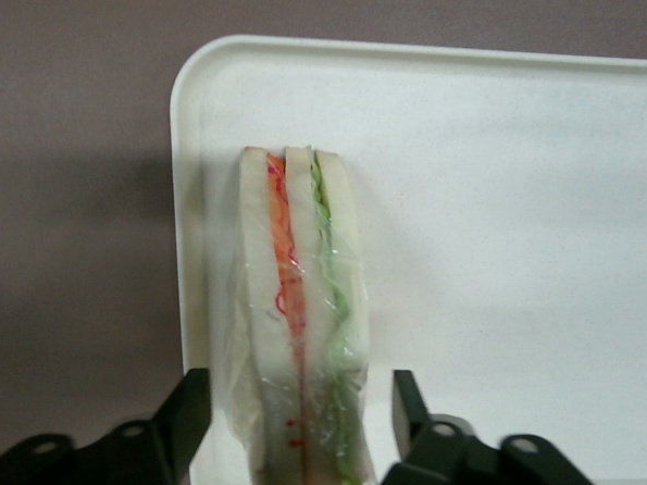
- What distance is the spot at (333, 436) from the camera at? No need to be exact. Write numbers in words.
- thirteen centimetres
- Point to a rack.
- rack not found
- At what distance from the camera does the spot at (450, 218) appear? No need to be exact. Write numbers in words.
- twenty-two centimetres
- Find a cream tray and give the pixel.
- (507, 255)
